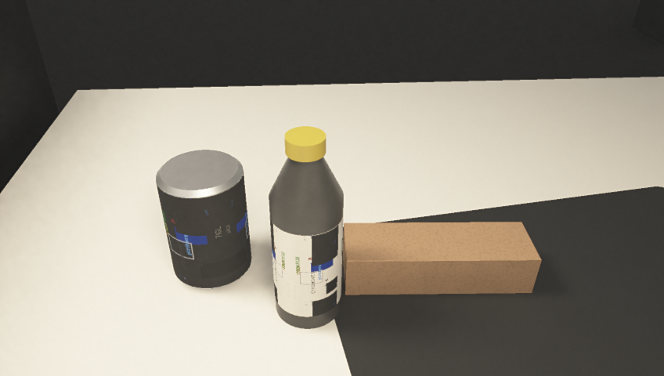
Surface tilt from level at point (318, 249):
90 degrees
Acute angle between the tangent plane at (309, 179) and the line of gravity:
25 degrees
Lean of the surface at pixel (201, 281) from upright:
0 degrees
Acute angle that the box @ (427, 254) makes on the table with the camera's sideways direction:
1 degree
